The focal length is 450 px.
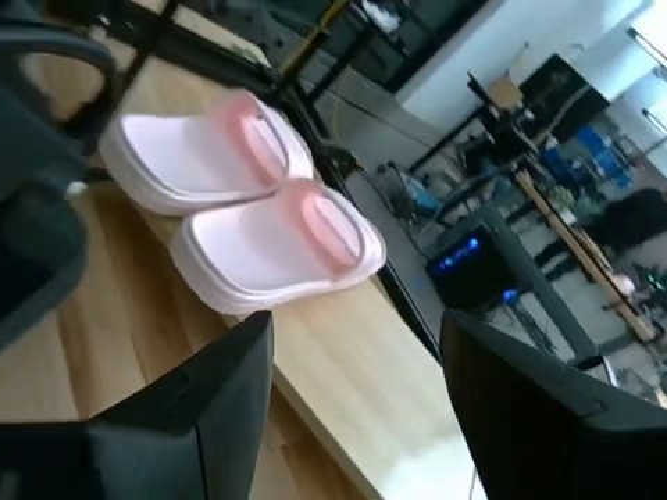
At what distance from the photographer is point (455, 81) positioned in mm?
5477

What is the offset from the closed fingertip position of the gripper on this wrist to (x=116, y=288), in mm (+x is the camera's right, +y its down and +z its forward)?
(-160, 8, 203)

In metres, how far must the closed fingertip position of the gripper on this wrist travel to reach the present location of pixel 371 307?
0.345

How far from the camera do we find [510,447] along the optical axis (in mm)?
76

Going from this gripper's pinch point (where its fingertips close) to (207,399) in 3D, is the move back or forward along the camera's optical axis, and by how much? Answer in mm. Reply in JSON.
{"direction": "back", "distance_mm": 47}

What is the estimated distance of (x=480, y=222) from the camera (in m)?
3.066

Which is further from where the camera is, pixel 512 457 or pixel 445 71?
pixel 445 71

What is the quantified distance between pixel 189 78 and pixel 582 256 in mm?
2839

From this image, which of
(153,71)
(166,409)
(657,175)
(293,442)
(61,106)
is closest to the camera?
(166,409)

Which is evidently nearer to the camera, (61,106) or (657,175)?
(61,106)

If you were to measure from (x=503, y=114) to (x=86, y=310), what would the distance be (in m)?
3.338

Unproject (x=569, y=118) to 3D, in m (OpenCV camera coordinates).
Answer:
(1.579, -0.882, 3.062)

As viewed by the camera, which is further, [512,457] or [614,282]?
[614,282]

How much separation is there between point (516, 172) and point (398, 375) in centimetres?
310.3

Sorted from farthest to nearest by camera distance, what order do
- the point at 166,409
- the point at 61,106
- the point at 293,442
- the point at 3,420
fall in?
1. the point at 61,106
2. the point at 293,442
3. the point at 3,420
4. the point at 166,409

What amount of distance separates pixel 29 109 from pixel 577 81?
340.8cm

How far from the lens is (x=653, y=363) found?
4.581m

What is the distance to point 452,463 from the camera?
38.4 centimetres

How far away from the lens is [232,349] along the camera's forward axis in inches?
3.17

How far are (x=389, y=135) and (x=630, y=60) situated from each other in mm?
2302

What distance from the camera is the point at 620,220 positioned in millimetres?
3075

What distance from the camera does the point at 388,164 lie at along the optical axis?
12.278ft

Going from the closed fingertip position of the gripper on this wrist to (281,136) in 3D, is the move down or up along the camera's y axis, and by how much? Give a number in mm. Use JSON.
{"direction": "up", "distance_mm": 115}

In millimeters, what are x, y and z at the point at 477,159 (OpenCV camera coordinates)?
(1119, -710, 3552)

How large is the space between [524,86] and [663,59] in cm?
187.1

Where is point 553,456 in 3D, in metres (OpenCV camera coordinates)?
(0.031, 0.029, 0.065)

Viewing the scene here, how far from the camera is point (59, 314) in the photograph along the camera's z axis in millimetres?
271
